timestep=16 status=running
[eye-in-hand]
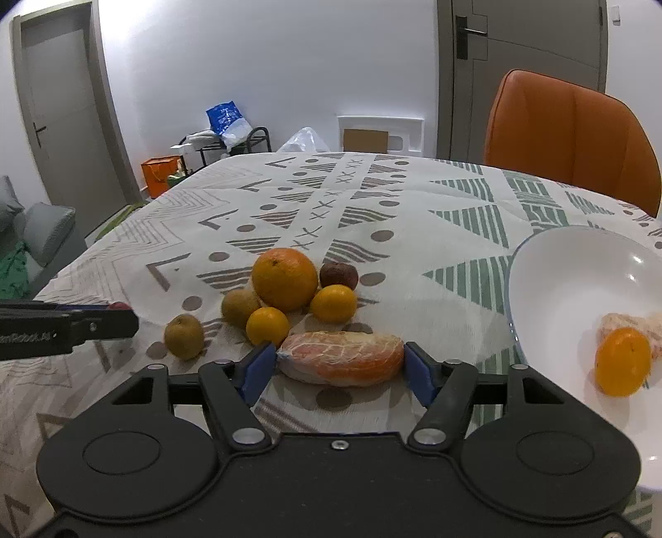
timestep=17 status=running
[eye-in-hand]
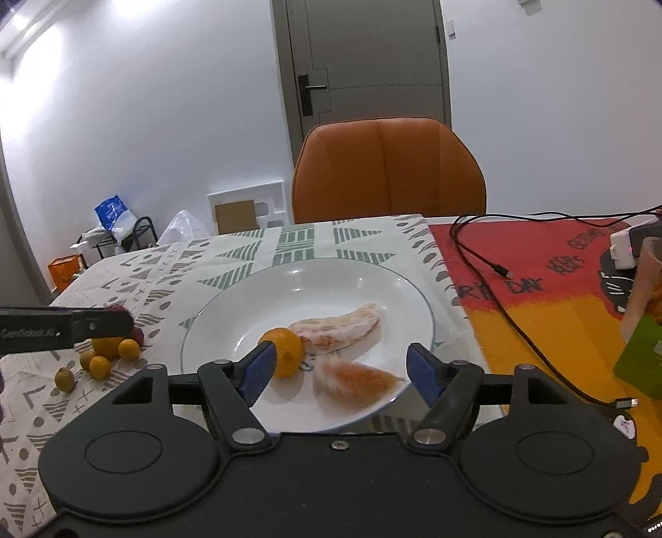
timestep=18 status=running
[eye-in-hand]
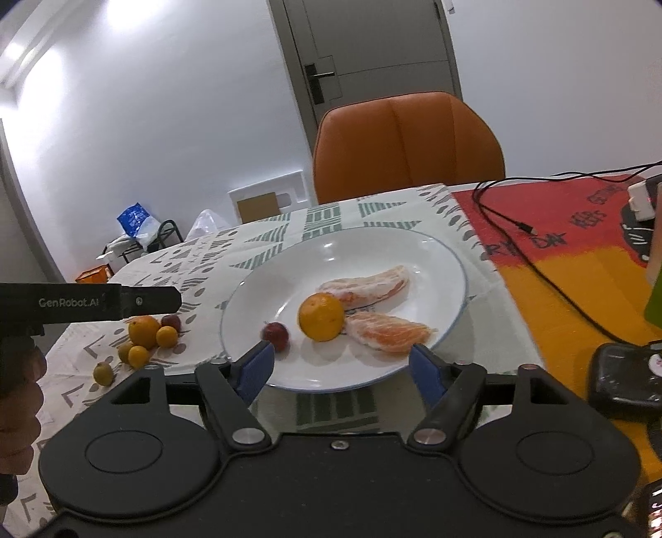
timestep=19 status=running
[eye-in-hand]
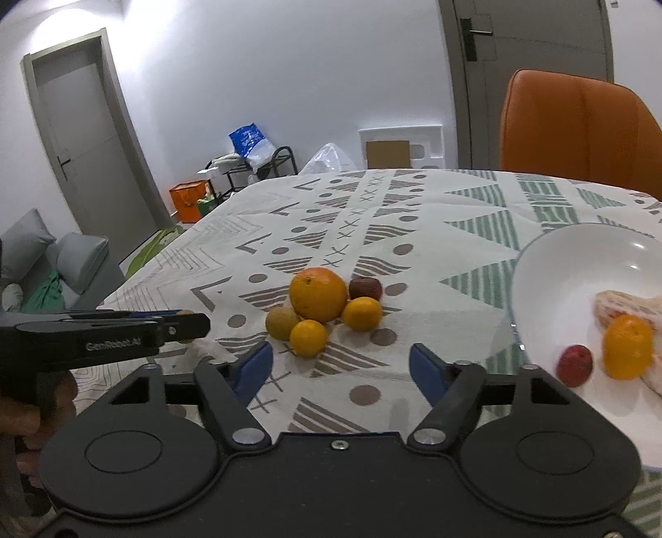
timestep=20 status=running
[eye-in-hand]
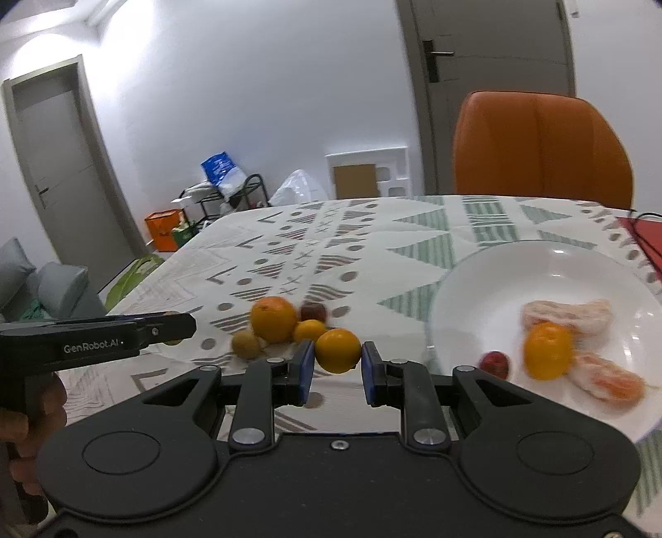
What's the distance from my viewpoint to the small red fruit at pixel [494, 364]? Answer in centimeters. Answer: 17.4 cm
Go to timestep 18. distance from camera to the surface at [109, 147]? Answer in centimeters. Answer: 153.1 cm
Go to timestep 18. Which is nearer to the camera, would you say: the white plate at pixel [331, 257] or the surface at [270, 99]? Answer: The white plate at pixel [331, 257]
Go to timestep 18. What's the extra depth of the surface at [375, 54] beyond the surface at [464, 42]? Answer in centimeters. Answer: 22.2 cm
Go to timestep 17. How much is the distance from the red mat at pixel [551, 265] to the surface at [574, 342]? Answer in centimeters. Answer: 15.3 cm
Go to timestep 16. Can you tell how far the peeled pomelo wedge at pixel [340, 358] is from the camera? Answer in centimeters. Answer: 13.5 cm
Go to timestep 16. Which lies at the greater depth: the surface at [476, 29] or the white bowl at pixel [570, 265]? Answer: The surface at [476, 29]
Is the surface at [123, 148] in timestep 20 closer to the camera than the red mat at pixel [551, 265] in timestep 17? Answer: No
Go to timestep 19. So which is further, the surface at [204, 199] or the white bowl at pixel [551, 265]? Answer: The surface at [204, 199]
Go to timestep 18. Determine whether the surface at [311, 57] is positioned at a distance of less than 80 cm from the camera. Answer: No
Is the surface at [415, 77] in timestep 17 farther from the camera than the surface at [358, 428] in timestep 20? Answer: Yes
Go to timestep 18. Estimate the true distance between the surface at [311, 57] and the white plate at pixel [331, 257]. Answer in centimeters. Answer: 151.4 cm
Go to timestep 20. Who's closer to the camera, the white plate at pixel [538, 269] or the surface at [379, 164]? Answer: The white plate at pixel [538, 269]
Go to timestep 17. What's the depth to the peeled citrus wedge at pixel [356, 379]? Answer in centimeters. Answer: 20.7 cm
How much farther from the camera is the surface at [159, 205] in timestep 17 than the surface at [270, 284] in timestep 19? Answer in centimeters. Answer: 143.2 cm
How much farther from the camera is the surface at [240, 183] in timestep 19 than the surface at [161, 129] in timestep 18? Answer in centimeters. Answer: 60.3 cm
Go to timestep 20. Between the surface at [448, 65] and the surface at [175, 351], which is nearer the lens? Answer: The surface at [175, 351]
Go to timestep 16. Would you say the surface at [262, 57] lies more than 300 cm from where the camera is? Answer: No
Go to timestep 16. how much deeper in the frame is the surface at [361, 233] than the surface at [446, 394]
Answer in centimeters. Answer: 18.3 cm
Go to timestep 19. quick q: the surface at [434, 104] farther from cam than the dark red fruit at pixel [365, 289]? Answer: Yes
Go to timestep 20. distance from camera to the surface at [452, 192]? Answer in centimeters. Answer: 160.4 cm
